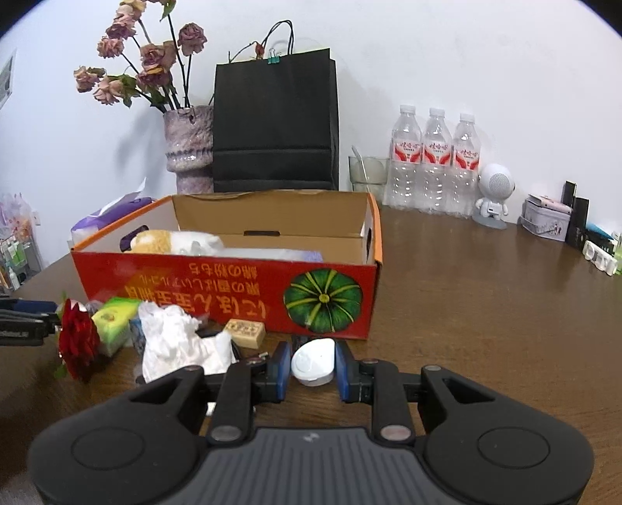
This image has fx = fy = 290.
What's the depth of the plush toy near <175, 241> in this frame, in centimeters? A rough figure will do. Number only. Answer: 31
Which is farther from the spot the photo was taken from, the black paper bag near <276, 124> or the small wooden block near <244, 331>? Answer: black paper bag
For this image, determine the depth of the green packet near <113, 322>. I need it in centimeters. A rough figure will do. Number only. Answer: 22
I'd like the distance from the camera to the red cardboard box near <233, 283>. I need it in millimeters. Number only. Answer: 222
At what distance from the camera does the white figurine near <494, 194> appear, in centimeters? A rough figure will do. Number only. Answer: 49
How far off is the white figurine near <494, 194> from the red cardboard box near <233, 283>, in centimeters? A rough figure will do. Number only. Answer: 54
